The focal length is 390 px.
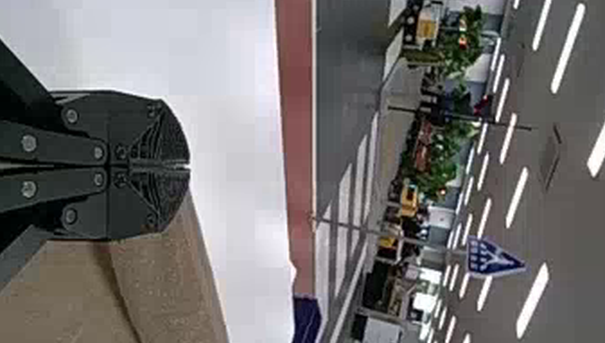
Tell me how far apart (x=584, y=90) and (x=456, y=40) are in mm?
4559

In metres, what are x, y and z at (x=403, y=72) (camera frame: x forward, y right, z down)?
(8.533, 2.248, -2.203)

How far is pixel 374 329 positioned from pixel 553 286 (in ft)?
17.892

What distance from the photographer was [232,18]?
518mm

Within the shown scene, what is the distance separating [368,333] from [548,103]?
635.0 cm

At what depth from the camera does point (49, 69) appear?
1.022 ft

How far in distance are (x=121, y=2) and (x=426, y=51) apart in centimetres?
906.0

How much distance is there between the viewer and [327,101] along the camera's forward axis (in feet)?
12.950

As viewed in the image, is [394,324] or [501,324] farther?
[394,324]

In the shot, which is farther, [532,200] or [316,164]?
[532,200]

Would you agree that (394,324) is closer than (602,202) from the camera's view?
No

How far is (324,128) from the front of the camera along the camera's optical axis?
403.1 cm

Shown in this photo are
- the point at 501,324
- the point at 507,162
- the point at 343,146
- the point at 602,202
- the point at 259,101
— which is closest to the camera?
the point at 259,101

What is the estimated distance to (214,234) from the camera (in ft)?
1.948

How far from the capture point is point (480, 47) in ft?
29.426

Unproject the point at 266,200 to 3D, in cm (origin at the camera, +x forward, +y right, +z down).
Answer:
(74.1, -6.7, 5.4)

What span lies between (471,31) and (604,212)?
683.0cm

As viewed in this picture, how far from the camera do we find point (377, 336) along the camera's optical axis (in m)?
9.181

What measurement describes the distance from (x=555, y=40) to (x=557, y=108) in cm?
159.2

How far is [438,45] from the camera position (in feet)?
28.655

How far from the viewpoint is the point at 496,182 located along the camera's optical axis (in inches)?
354.84

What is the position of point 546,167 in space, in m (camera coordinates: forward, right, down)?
(5.507, 3.582, -0.052)

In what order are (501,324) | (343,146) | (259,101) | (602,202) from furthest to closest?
(501,324) > (343,146) > (602,202) > (259,101)
